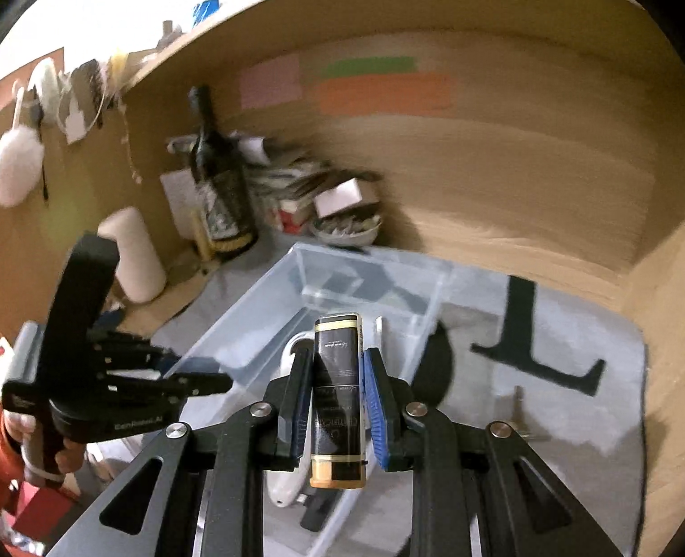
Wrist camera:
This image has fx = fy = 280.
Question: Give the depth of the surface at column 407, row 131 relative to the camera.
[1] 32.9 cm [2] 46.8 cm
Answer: [1]

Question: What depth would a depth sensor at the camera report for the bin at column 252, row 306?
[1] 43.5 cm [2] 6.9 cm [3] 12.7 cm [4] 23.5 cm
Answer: [4]

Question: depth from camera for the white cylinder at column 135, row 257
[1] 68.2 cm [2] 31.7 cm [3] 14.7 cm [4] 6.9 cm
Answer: [2]

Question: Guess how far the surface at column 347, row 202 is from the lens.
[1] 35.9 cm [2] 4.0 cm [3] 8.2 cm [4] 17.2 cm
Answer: [1]

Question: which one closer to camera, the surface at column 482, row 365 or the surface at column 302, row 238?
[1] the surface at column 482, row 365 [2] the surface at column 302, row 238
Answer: [1]

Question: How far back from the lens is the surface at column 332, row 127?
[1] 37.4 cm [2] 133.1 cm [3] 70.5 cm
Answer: [1]

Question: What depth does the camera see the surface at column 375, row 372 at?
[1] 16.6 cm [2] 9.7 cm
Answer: [2]

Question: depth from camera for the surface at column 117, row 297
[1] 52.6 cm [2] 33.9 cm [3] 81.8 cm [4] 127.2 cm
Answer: [2]

